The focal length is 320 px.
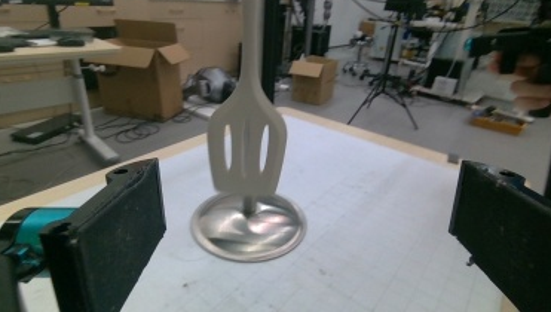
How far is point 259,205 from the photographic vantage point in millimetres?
445

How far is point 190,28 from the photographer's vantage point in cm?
289.5

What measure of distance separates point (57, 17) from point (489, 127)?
3.19 meters

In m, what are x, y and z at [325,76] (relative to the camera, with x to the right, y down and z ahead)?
(0.468, -0.737, 2.997)

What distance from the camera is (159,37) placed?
242.3cm

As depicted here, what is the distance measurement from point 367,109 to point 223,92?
132.5 centimetres

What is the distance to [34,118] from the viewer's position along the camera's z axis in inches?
87.47

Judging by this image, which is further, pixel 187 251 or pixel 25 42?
pixel 25 42

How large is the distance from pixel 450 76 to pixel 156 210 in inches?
153.82

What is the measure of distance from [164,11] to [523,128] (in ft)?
10.29

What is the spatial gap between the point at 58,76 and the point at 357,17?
4023 mm

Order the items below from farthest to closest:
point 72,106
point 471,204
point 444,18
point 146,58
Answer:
point 444,18
point 72,106
point 146,58
point 471,204

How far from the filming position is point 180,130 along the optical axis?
2268 millimetres

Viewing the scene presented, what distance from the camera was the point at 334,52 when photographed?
500.0 centimetres

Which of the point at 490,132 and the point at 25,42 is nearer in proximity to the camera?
the point at 25,42

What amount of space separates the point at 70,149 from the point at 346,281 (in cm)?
204.4

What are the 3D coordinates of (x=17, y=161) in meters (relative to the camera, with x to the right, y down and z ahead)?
(-1.415, 0.029, 1.748)

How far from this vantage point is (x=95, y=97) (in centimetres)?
249.7

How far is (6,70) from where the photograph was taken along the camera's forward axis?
1.65m

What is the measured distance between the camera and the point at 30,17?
2.01 metres

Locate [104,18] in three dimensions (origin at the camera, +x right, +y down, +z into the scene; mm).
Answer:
(-1272, -1023, 2387)

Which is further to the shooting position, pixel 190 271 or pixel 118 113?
pixel 118 113

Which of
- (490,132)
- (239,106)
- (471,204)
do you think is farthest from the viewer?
(490,132)
